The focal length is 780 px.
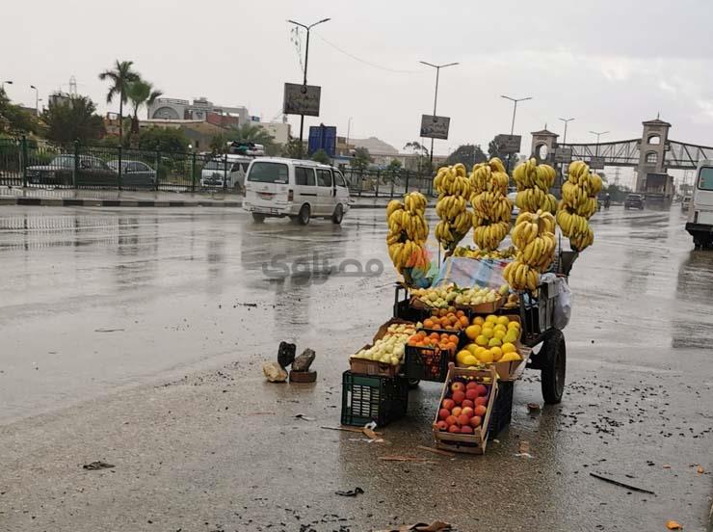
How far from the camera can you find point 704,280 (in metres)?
16.6

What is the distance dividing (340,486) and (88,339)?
13.3 ft

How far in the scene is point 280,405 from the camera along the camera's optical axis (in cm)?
605

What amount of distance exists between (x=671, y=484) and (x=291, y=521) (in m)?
2.47

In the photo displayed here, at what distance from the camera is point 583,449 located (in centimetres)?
546

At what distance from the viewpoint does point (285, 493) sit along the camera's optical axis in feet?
14.3

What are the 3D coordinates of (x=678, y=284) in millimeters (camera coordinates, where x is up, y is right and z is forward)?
(-373, 6401, 15578)

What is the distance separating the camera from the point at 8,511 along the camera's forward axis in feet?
12.9

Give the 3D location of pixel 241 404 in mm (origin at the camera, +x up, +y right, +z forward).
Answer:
(-1056, -880, 5992)

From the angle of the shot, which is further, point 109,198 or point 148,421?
point 109,198

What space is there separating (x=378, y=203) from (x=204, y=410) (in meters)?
42.0

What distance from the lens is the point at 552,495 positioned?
459cm

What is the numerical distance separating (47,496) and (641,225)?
42232mm

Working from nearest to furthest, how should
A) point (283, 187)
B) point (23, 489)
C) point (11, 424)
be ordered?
point (23, 489)
point (11, 424)
point (283, 187)

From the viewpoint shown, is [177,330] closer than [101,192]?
Yes

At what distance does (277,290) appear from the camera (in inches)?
447

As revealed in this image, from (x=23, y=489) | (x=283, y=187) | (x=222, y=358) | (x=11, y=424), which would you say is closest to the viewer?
(x=23, y=489)

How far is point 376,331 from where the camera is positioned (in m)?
9.03

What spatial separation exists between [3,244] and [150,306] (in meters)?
6.39

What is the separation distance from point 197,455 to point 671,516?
2.80m

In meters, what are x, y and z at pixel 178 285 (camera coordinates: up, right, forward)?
(-0.28, -2.51, 11.05)

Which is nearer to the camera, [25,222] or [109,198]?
[25,222]

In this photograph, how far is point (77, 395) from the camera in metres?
5.90
